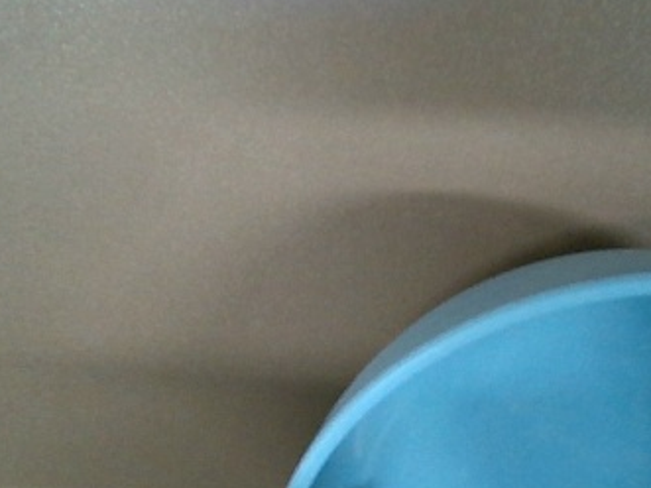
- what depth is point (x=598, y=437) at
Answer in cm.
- 17.4 cm
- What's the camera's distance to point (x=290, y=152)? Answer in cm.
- 16.5 cm
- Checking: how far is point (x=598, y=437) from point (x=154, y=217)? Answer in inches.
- 4.5 in
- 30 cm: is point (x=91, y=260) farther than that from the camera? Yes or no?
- no
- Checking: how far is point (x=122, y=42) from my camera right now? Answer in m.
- 0.161 m
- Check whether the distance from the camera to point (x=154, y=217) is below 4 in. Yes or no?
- no
